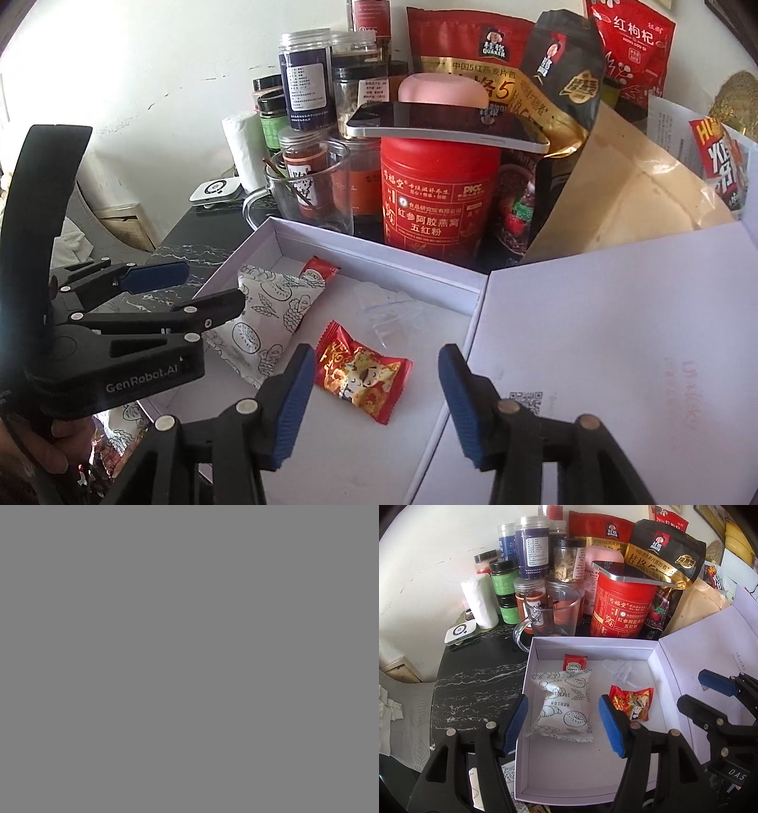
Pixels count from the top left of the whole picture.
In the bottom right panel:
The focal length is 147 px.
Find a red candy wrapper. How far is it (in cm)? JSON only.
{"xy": [631, 702], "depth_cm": 19.5}
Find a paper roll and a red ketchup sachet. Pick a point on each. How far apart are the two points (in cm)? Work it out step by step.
Paper roll: pixel (480, 602), depth: about 27.4 cm
Red ketchup sachet: pixel (574, 663), depth: about 25.0 cm
Offset across the image: about 24.9 cm
Depth offset = 27.4 - 25.0 = 2.4 cm
Distance = sqrt(offset across the image^2 + depth offset^2) = sqrt(24.9^2 + 2.4^2) = 25.0 cm
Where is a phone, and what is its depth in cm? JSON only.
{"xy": [629, 573], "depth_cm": 16.0}
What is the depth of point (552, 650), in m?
0.250
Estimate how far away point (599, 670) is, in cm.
26.4
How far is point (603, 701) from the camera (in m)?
0.106
